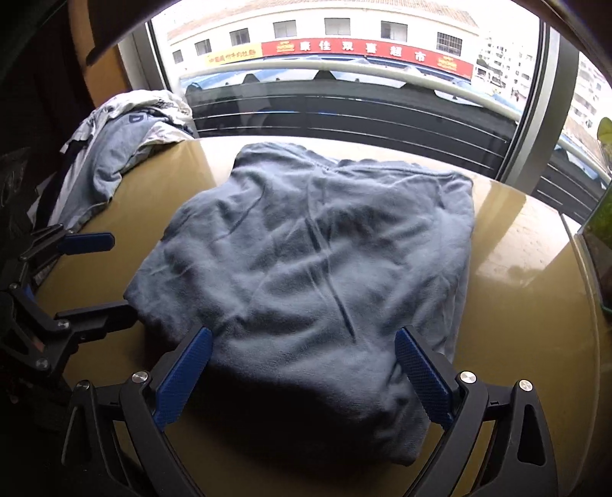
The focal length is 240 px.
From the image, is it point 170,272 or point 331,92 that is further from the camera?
point 331,92

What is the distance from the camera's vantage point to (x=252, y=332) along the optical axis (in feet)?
0.368

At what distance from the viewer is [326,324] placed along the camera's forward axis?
115 millimetres

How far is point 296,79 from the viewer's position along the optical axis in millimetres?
442

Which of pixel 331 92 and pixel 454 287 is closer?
pixel 454 287

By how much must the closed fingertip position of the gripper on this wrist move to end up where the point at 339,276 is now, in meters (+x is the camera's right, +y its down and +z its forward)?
(0.019, -0.028, 0.001)

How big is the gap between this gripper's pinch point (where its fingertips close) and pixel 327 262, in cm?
3.9

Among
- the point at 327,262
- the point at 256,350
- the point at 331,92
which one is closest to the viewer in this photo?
the point at 256,350

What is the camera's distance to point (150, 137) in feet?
0.975

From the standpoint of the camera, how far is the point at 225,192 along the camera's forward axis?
0.582ft

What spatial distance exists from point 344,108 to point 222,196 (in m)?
0.457

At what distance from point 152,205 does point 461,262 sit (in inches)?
12.01

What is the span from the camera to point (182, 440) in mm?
101

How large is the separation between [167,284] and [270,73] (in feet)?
1.888

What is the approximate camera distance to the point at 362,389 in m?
0.093

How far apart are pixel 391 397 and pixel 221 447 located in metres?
0.100

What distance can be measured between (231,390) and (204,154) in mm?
292

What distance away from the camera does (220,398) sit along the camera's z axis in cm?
11.7

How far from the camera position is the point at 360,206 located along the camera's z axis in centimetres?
15.6

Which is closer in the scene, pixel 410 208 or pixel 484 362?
pixel 484 362

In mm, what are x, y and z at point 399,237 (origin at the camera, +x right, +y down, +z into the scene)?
(62, -15, 143)

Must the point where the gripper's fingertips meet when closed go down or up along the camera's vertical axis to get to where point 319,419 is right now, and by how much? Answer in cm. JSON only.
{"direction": "down", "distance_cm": 4.1}

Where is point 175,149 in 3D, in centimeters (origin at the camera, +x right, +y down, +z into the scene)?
(-20.8, -18.2, 31.2)

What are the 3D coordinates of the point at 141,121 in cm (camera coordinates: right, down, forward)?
(-29.4, -25.3, 29.7)

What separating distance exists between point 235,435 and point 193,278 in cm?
9.9

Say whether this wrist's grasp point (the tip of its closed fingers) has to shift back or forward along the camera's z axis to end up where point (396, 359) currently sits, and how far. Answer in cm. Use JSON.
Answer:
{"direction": "back", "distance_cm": 2.7}

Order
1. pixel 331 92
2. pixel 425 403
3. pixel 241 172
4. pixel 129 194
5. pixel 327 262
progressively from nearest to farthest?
pixel 425 403 < pixel 327 262 < pixel 241 172 < pixel 129 194 < pixel 331 92
